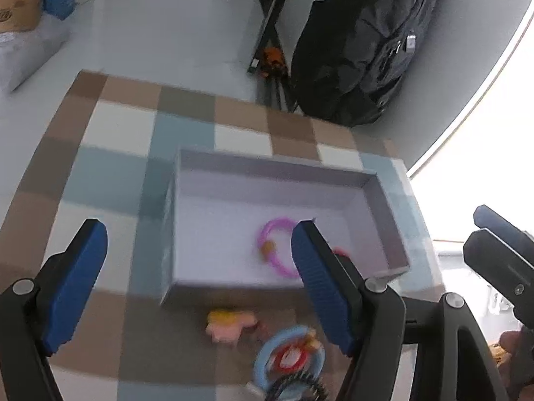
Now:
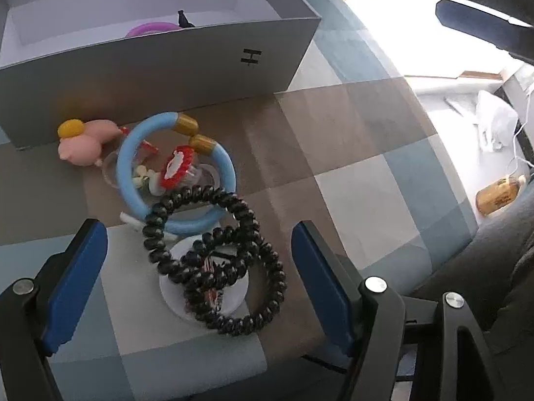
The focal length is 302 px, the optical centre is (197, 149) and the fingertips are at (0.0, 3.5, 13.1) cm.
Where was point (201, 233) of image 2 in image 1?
[291, 399]
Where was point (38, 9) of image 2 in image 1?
[197, 175]
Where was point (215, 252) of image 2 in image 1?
out of view
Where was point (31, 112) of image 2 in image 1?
[194, 300]
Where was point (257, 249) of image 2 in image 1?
out of view
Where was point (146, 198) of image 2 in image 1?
[269, 377]
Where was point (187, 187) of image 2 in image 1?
[295, 373]
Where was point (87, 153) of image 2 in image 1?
[232, 337]
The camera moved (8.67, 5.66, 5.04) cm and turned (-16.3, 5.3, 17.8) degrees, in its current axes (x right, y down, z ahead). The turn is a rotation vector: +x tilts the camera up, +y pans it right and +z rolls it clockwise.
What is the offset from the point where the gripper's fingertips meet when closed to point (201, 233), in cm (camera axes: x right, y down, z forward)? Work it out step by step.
In image 1: (291, 399)
Lens distortion: too large to triangulate
Depth by eye ~ 14.0 cm
Right of the camera = (x - centre x) * depth / focal length = (201 - 197) * 14.0 / 302 = 0.2 cm
Down from the camera = (y - centre y) * depth / focal length = (233 - 149) * 14.0 / 302 = 3.9 cm
From the fingertips = (right, down, depth) - fingertips = (0.2, 3.9, 14.0) - (0.0, 3.5, 13.1) = (0.2, 0.4, 0.9) cm
Between the fingers? maybe
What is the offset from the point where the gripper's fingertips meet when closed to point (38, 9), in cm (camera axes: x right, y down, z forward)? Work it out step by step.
In image 1: (197, 175)
Lens distortion: too large to triangulate
Depth by eye ~ 17.1 cm
Right of the camera ~ -11.0 cm
Down from the camera ~ -9.7 cm
From the fingertips = (right, down, depth) - fingertips = (-11.0, -9.7, 17.1) - (0.0, 3.5, 13.1) = (-11.0, -13.2, 4.0) cm
Between the fingers? no
